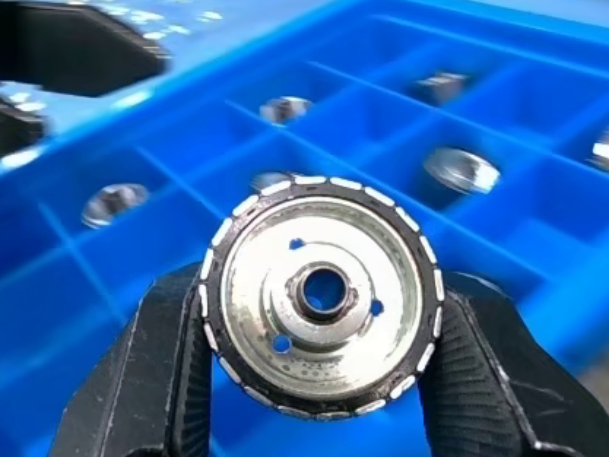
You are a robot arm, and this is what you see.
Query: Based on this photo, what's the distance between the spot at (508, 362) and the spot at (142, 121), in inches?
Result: 9
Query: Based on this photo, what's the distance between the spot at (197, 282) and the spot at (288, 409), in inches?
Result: 1
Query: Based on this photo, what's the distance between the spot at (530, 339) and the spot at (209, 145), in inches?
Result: 10
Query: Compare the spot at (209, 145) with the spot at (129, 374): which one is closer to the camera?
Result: spot at (129, 374)
